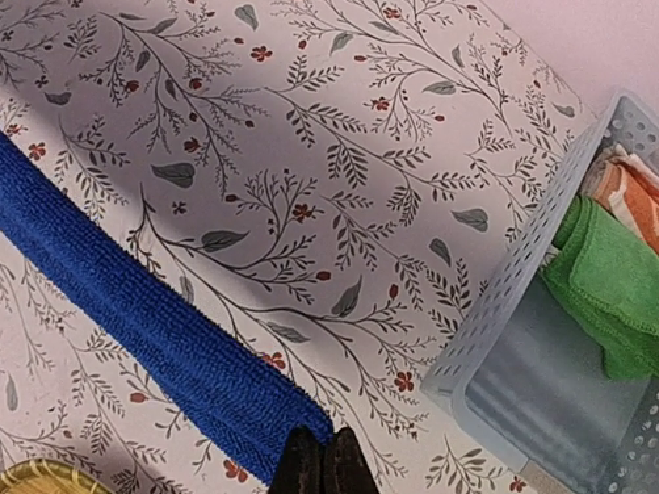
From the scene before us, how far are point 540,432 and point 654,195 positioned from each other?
0.709 ft

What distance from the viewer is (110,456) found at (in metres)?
0.253

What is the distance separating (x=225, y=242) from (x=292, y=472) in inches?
9.40

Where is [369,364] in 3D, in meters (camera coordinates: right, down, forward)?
(0.027, 0.080, 0.296)

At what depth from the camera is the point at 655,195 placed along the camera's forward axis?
30.8 centimetres

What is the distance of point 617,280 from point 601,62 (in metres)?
0.212

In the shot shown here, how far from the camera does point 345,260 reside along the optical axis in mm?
311

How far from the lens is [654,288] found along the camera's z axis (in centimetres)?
26.9

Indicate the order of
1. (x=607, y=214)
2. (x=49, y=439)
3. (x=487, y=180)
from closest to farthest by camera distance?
(x=49, y=439) → (x=607, y=214) → (x=487, y=180)

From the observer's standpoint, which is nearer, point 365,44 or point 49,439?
point 49,439

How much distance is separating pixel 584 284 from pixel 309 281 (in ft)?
0.636

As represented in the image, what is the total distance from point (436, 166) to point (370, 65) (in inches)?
4.08

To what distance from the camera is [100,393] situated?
0.863 feet

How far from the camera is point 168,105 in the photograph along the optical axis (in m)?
0.319

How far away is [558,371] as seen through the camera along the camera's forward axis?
0.310m

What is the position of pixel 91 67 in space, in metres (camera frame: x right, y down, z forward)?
(-0.200, -0.148, 0.318)

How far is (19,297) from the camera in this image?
26.7 cm

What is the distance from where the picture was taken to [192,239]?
0.298m

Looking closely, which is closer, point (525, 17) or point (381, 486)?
point (381, 486)

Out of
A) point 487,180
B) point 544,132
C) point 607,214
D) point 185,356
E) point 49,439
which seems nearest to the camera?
point 185,356

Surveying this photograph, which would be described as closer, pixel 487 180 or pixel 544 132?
pixel 487 180

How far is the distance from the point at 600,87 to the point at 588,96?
0.019 metres

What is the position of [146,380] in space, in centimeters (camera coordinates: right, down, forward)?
(-12.0, 8.9, 27.1)
